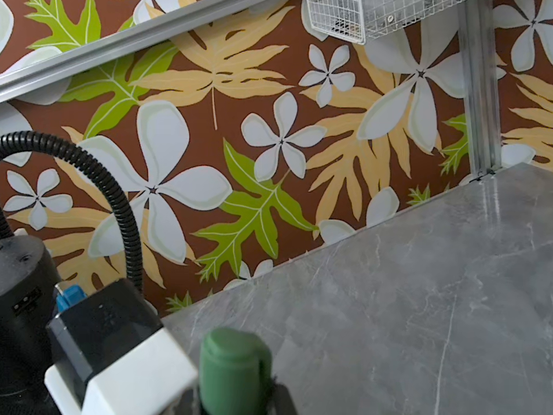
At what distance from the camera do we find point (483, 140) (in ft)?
2.55

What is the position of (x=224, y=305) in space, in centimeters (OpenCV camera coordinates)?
(-8.8, 14.9, 63.7)

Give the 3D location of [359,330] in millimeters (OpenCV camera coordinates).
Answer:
(102, 146, 526)

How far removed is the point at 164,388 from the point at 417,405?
378 millimetres

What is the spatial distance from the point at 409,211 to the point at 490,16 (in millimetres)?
327

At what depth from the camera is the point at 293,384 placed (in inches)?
19.04

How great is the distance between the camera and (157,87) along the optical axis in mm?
570

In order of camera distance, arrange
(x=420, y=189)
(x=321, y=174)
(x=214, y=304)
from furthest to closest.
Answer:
(x=420, y=189), (x=321, y=174), (x=214, y=304)

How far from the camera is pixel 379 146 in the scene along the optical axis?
29.20 inches

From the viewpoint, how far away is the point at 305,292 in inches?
24.11

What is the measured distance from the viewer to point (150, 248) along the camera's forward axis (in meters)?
0.66

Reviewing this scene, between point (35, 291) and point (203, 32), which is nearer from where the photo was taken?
point (35, 291)

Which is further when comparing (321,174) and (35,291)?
(321,174)

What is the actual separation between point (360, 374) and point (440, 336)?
0.10 metres

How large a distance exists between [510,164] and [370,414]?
21.74 inches

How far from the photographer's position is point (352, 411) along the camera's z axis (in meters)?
0.44

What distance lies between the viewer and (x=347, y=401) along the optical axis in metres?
0.45

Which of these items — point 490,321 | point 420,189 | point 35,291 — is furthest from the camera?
point 420,189

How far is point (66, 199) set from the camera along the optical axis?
58.2 cm

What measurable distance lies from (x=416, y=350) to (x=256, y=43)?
0.45m

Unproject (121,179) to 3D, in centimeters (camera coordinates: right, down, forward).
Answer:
(-25.1, -4.2, 60.1)

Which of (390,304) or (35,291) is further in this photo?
(390,304)

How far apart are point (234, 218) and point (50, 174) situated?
310 millimetres
